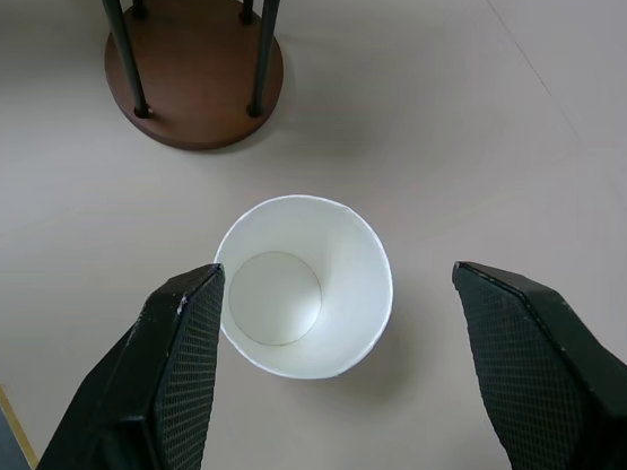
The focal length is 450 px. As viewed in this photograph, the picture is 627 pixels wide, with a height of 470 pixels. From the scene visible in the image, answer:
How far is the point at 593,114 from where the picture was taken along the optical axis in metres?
0.351

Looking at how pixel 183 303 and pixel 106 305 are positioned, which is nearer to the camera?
pixel 183 303

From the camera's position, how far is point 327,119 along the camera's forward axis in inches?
11.40

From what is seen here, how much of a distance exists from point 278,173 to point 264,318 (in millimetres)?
89

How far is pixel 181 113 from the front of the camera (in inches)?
10.35

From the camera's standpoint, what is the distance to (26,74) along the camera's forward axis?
25.1 cm

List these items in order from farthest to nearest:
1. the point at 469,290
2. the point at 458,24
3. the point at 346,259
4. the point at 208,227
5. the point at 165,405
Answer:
the point at 458,24 → the point at 208,227 → the point at 346,259 → the point at 469,290 → the point at 165,405

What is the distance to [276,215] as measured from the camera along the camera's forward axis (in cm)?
20.5

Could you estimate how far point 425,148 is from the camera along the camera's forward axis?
30.4 centimetres

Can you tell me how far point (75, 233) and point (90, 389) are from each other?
0.210 metres

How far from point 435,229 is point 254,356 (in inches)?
6.11

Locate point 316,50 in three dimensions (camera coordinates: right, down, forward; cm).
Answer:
(0.2, -12.4, 29.7)

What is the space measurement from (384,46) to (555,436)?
11.55 inches

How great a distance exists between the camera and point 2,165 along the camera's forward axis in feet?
0.786

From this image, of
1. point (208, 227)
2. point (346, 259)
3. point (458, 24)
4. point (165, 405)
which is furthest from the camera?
point (458, 24)

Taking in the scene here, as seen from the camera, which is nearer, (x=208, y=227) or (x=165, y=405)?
(x=165, y=405)

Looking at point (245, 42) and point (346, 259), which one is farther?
point (245, 42)

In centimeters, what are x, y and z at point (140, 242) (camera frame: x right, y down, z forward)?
(-9.9, 0.4, 25.1)

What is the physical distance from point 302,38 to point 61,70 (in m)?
0.152

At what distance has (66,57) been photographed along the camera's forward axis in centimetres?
25.8

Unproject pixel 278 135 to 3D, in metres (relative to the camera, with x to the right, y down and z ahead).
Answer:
(-0.022, -0.063, 0.280)

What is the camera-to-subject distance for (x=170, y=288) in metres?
0.080

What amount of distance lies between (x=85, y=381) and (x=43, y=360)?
20.4 cm
